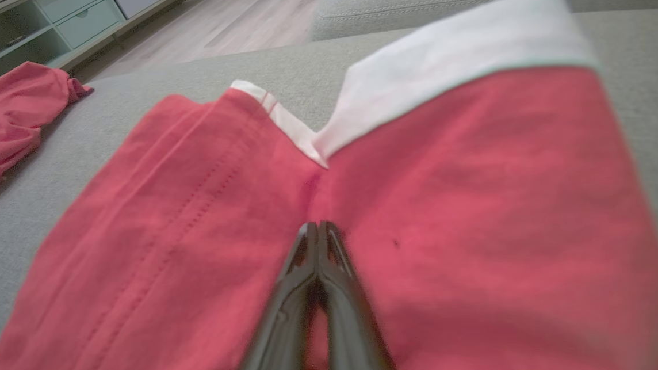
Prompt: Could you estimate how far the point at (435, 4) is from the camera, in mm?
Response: 408

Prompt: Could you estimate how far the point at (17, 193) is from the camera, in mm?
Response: 195

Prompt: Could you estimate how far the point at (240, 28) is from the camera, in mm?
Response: 1724

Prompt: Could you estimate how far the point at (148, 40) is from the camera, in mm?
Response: 2059

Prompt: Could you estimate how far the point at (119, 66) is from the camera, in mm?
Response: 1777

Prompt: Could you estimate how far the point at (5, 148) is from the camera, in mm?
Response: 208

